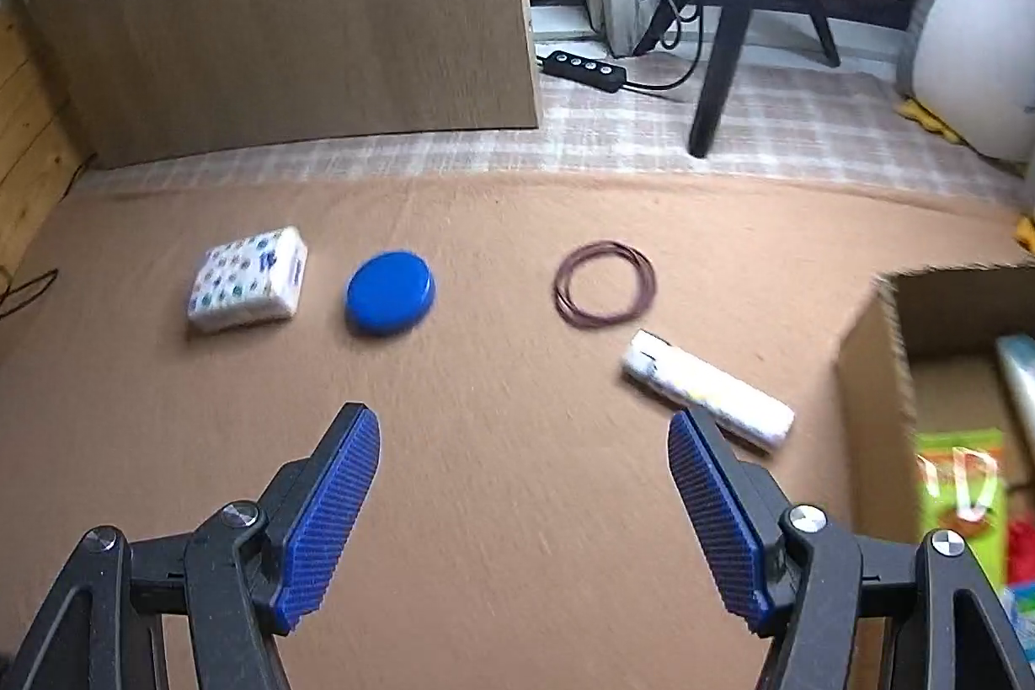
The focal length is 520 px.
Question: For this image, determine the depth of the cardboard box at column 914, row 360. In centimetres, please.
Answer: 20.2 cm.

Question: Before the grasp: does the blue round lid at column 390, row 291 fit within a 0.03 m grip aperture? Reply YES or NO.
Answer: NO.

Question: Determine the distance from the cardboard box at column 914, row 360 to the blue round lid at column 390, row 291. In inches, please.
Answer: 10.9 in.

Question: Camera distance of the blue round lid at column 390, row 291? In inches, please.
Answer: 10.8 in.

